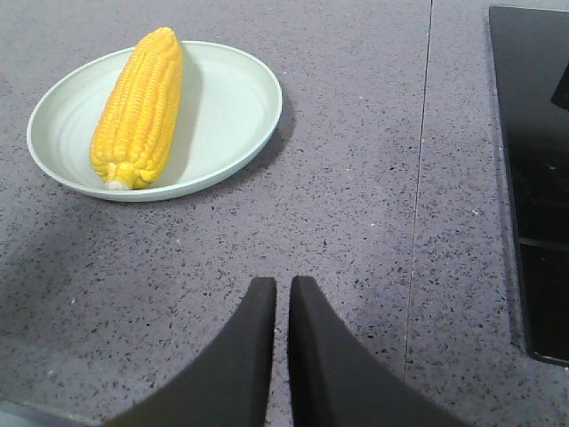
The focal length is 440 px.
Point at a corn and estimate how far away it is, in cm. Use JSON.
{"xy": [131, 142], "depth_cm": 29.1}
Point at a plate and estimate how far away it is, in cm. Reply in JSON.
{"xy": [232, 93], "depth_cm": 38.7}
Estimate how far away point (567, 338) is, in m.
0.230
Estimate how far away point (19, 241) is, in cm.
29.6
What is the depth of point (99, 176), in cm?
31.5
